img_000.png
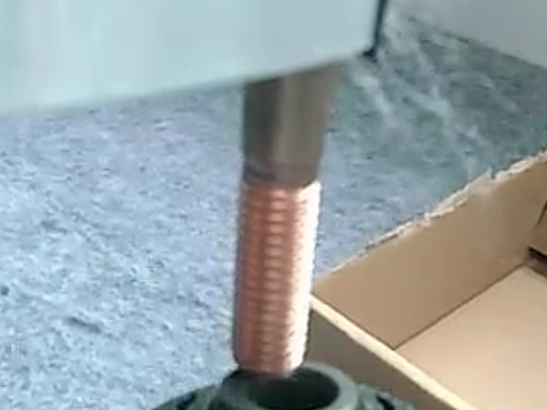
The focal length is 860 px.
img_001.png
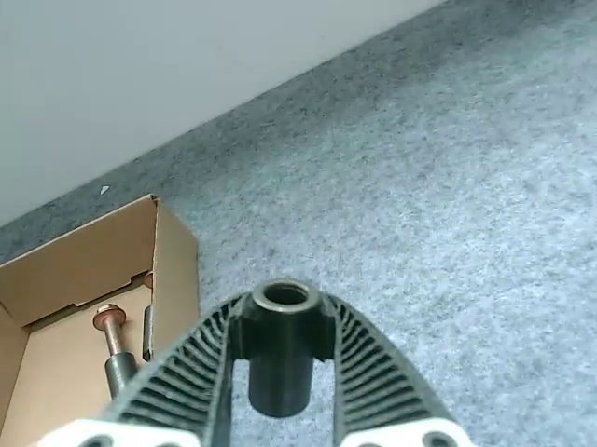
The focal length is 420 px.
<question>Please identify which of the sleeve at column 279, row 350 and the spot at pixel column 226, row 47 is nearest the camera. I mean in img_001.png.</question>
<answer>the sleeve at column 279, row 350</answer>
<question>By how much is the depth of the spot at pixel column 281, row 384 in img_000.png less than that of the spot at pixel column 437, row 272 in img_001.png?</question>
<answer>4.8 inches</answer>
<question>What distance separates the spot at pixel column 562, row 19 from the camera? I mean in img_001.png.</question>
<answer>13.0 inches</answer>
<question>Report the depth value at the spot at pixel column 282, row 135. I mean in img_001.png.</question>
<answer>14.7 inches</answer>
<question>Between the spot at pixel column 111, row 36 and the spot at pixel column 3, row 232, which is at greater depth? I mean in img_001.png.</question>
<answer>the spot at pixel column 3, row 232</answer>
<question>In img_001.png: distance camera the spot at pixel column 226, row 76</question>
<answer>16.3 inches</answer>
